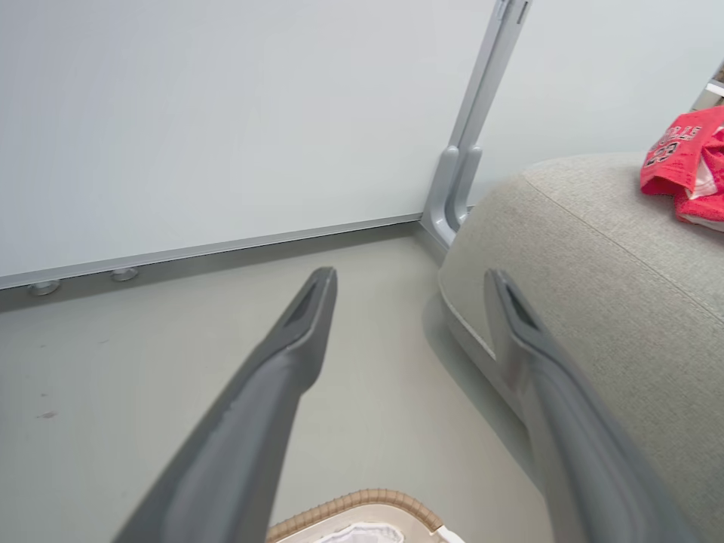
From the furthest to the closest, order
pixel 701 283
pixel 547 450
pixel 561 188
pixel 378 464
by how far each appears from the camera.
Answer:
pixel 378 464, pixel 561 188, pixel 701 283, pixel 547 450

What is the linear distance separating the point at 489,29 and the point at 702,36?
765 mm

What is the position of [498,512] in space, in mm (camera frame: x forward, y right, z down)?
(450, 172, 304)

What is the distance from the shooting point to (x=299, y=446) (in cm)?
47.1

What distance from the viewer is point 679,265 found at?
0.320 meters

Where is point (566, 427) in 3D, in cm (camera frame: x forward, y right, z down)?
(5.9, 3.5, 2.7)

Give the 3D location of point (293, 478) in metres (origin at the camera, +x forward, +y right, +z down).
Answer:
(0.445, -0.079, 0.243)

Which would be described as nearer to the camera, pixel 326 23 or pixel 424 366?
pixel 326 23

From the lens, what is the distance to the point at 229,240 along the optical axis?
607mm

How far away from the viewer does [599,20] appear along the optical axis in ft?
2.116

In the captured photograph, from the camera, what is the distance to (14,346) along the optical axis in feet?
1.641

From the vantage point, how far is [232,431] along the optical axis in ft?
0.215

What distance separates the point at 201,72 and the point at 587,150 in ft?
3.131

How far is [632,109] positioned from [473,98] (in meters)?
0.597

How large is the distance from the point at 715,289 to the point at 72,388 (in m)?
0.712

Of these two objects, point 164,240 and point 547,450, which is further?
point 164,240

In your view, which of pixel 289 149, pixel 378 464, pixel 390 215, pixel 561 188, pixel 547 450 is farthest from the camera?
pixel 390 215

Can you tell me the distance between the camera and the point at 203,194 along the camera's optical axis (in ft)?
1.755

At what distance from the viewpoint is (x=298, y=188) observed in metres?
0.602

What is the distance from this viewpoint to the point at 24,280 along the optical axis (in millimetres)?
498

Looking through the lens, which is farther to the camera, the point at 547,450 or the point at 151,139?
the point at 151,139

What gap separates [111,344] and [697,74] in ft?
5.057

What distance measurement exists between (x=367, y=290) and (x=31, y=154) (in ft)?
1.618
